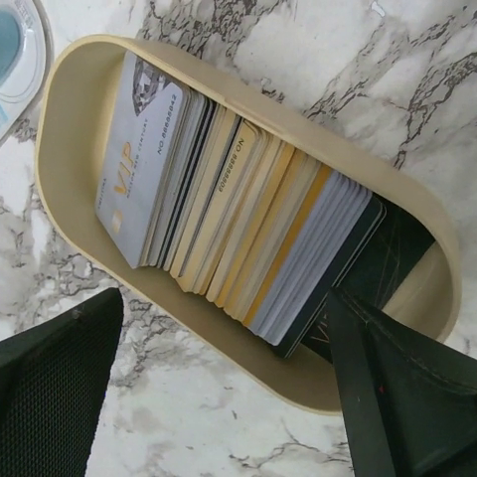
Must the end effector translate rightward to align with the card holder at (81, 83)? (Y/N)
N.
